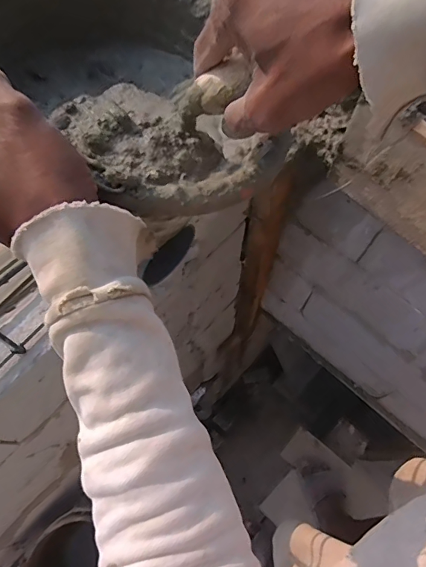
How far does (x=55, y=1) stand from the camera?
0.391 metres

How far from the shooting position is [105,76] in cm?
43.4

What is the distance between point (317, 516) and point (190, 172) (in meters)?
1.217

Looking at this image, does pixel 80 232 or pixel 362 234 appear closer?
pixel 80 232

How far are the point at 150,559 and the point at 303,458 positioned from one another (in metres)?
1.205

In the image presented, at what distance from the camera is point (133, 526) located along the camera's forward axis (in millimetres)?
233

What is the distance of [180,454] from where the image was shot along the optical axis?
0.248 meters

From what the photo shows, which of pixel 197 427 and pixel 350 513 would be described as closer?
pixel 197 427

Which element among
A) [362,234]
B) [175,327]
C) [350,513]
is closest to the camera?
[362,234]

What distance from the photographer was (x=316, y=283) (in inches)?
40.50

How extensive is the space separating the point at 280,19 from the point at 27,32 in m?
0.242

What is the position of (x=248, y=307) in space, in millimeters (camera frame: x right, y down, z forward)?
(123, 85, 1479)

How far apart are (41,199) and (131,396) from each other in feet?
0.391

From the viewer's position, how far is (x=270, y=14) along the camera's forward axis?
0.260 m

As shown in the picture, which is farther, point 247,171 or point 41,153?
point 247,171

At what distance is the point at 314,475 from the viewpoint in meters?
1.295

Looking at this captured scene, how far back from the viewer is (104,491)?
24.1cm

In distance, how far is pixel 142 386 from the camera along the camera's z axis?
0.820 ft

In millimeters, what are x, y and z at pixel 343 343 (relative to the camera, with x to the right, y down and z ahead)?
(358, 168, 1182)

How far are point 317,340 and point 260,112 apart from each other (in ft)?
3.634

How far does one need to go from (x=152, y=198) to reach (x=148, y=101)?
0.372ft

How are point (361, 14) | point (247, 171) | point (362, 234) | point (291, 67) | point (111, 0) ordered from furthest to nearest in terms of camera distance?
point (362, 234) → point (111, 0) → point (247, 171) → point (291, 67) → point (361, 14)

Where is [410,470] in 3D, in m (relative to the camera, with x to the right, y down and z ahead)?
(0.387, 0.369, 0.820)
